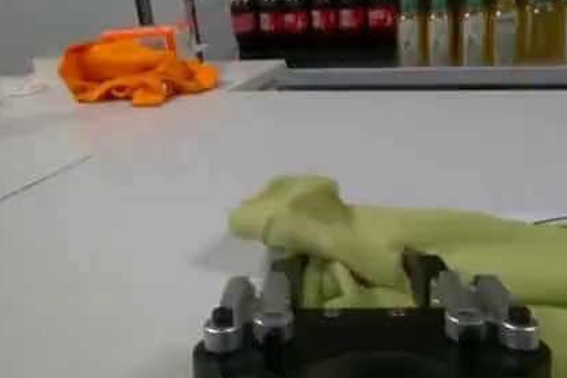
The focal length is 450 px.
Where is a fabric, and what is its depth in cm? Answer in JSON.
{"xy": [109, 69], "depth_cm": 69.8}
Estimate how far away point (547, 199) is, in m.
0.291
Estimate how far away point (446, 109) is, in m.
0.499
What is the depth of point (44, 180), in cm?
36.9
